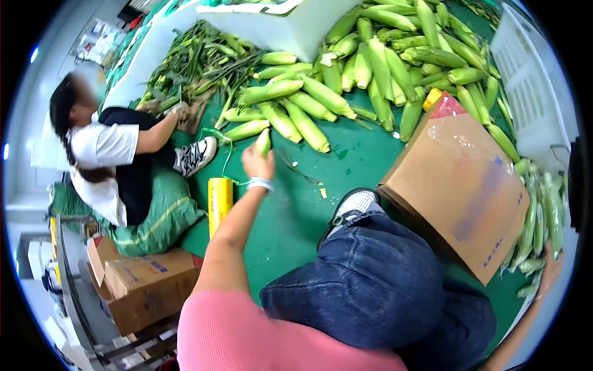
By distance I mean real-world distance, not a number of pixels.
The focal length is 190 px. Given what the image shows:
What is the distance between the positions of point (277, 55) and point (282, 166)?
44.9 cm

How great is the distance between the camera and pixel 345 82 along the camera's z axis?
0.549 m

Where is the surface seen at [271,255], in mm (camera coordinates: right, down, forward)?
(-81, 253, 652)

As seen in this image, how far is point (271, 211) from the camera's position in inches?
26.68

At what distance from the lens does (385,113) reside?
51.8cm

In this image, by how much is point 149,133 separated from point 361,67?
0.737 meters

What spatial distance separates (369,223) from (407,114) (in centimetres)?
38.6

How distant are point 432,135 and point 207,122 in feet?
2.837

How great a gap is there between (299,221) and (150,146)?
1.924 ft

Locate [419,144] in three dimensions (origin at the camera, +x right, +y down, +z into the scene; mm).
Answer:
(270, -90, 339)

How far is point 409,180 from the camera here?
1.140 feet

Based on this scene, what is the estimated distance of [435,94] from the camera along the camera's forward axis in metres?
0.425

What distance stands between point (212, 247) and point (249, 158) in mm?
303

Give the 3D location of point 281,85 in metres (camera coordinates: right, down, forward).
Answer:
(-0.042, -0.322, 0.554)

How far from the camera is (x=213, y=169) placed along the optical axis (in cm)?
75.9

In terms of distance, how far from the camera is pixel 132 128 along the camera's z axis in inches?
17.47

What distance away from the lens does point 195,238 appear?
769 mm

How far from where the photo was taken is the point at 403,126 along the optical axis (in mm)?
501
